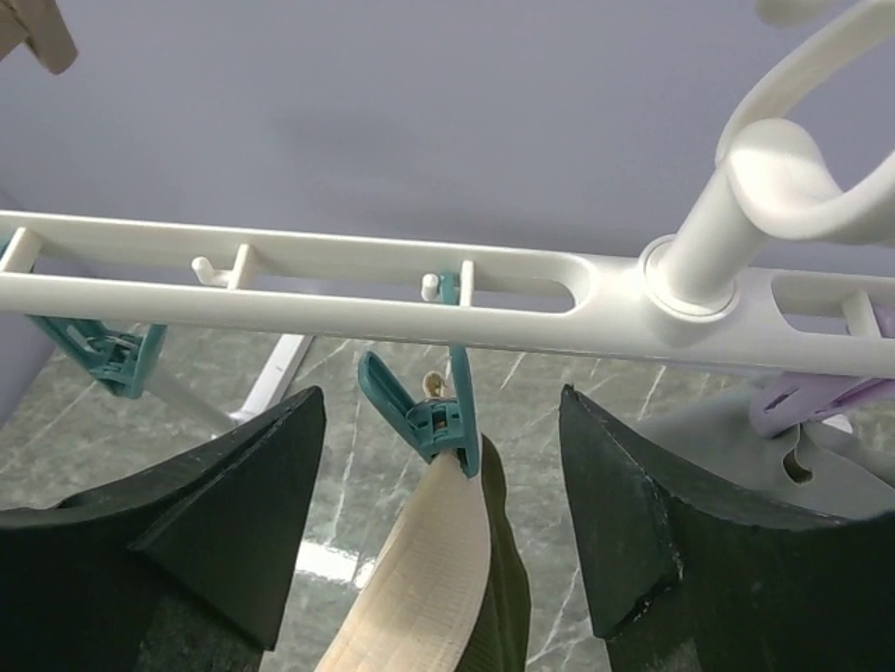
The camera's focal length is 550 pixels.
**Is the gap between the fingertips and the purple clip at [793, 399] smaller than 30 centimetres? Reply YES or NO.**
YES

